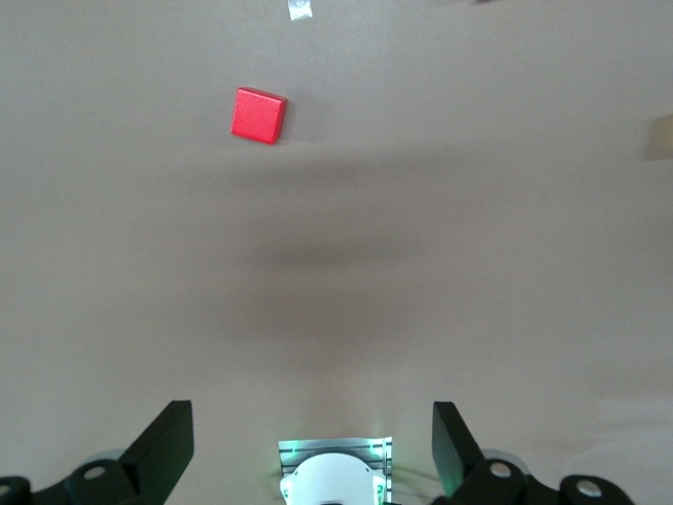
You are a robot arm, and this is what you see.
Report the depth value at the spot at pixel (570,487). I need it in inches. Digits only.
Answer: 3.8
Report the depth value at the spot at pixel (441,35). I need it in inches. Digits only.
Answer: 17.8
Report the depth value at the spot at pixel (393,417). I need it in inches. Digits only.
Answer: 26.5
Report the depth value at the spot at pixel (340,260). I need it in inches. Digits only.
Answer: 22.0
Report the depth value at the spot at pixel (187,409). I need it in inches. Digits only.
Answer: 5.8
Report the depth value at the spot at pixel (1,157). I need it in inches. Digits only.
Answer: 19.4
